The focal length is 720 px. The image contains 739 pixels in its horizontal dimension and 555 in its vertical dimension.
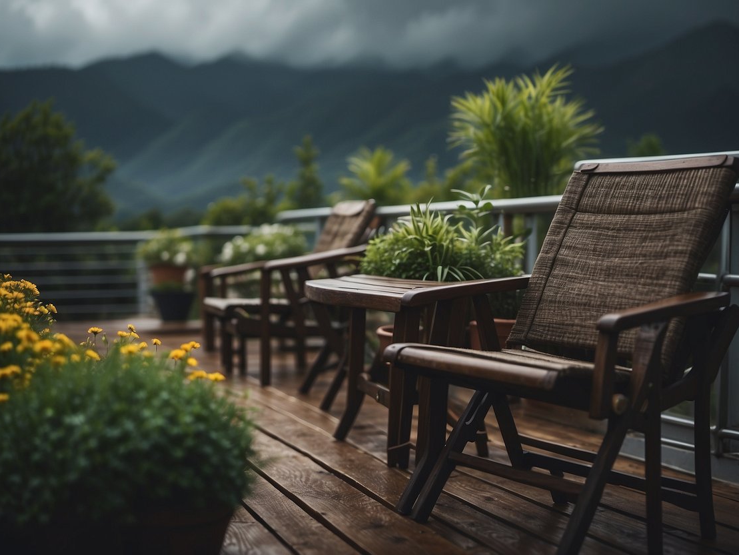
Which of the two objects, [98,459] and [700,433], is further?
[700,433]

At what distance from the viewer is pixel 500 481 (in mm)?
2184

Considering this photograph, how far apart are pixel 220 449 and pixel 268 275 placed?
2323mm

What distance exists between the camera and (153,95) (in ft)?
182

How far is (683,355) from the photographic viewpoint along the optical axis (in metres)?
1.76

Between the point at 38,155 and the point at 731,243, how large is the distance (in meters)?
23.6

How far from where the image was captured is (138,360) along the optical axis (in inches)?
59.3

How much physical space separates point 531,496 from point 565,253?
706 millimetres

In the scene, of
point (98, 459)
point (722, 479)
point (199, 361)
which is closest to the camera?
point (98, 459)

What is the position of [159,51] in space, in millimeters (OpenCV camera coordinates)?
(-16328, -17552, 55874)

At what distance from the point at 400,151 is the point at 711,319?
49468 millimetres

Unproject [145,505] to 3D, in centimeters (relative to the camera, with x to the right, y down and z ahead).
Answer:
(-44, 45, 140)

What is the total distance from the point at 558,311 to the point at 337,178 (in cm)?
770

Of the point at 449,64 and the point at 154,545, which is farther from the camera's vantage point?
the point at 449,64

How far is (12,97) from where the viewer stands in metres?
35.9

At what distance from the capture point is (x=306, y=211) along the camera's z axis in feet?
16.8

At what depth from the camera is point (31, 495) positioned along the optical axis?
4.24ft

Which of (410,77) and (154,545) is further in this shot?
(410,77)

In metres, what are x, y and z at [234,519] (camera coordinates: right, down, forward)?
(-0.35, 0.63, 1.86)

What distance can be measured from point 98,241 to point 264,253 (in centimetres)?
282

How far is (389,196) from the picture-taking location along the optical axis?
439 inches

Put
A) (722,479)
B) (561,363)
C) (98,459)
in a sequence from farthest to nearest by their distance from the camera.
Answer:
(722,479) → (561,363) → (98,459)

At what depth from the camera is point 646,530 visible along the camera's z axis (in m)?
1.74
